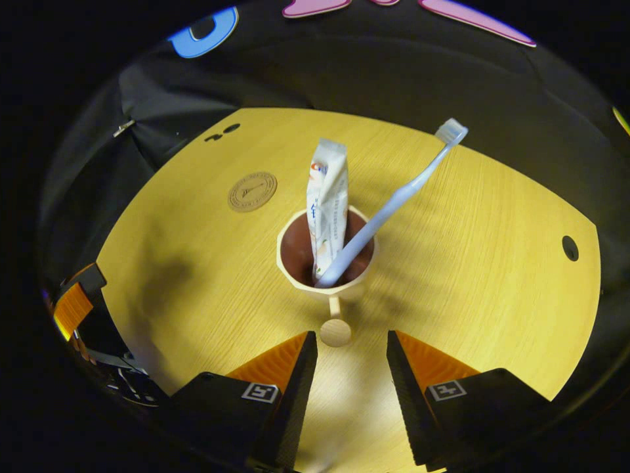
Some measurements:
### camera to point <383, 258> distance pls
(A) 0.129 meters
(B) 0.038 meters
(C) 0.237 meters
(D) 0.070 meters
C

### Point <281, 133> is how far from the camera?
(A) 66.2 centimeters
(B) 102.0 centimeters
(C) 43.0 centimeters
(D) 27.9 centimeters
C

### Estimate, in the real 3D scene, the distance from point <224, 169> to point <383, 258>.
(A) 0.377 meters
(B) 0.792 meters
A

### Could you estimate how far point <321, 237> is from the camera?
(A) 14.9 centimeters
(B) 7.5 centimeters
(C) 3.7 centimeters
A

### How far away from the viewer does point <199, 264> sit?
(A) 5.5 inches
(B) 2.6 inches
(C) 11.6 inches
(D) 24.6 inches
C

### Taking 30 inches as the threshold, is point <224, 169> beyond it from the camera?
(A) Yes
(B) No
B

